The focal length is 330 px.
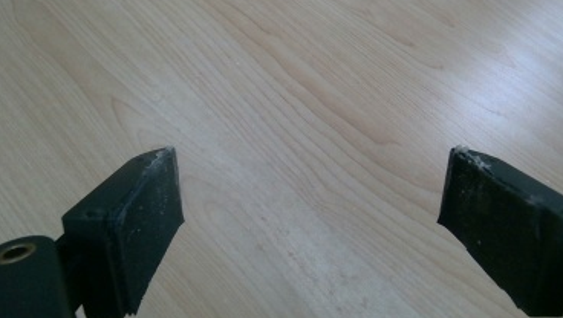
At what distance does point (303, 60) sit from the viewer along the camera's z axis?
29.0 centimetres

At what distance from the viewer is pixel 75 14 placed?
0.946ft

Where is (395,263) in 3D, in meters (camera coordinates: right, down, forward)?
(0.074, 0.068, 0.214)

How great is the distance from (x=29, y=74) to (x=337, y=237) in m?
0.257

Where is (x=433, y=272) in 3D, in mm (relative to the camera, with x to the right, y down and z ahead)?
(100, 74, 214)

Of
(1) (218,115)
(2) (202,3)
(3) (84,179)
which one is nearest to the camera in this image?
(3) (84,179)

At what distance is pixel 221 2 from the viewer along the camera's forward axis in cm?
31.4

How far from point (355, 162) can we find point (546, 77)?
231 mm

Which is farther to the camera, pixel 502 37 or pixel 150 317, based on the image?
pixel 502 37

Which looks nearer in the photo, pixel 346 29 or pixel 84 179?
pixel 84 179

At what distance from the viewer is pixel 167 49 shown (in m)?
0.280

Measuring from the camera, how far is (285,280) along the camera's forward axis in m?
0.203

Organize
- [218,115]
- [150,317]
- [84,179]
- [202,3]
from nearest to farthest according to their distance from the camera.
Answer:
[150,317] < [84,179] < [218,115] < [202,3]

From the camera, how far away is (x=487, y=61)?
314 mm

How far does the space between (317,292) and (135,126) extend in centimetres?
17.0

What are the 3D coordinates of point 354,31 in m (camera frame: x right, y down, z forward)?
(0.070, -0.123, 0.314)

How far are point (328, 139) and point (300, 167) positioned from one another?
3.3 centimetres

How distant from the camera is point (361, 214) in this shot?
0.747 feet

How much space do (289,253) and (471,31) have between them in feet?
0.978

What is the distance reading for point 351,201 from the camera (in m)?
0.232

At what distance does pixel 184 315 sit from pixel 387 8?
1.077ft

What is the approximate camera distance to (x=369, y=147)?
0.834 feet

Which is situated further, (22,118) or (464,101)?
(464,101)
